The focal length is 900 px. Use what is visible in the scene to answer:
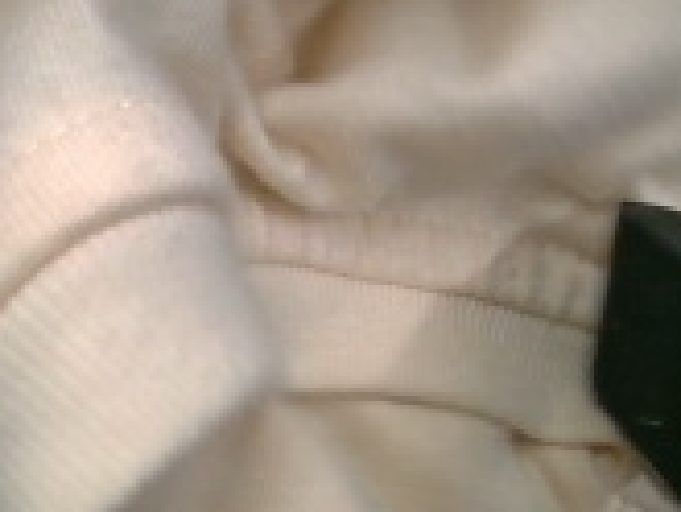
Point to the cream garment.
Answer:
(224, 270)

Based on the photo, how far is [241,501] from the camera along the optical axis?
0.076m

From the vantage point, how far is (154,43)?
8.1 cm

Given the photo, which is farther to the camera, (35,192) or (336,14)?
(336,14)

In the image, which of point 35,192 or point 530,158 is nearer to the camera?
point 35,192

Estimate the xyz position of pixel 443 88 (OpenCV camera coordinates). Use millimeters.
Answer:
(10, -17, 92)

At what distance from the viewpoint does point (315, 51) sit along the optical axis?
3.73 inches

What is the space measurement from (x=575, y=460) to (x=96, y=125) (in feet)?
0.215

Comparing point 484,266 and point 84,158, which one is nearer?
point 84,158

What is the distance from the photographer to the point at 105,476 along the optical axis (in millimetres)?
63

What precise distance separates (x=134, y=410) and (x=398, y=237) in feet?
0.135

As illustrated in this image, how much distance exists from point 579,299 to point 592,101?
0.071 feet

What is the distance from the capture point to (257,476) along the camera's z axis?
3.05 inches

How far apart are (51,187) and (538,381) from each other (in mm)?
58

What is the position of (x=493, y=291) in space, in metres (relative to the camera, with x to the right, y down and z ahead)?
(0.016, 0.004, 0.100)

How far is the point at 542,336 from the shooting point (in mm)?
101

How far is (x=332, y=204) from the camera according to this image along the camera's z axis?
0.095m

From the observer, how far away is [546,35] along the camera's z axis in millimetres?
93
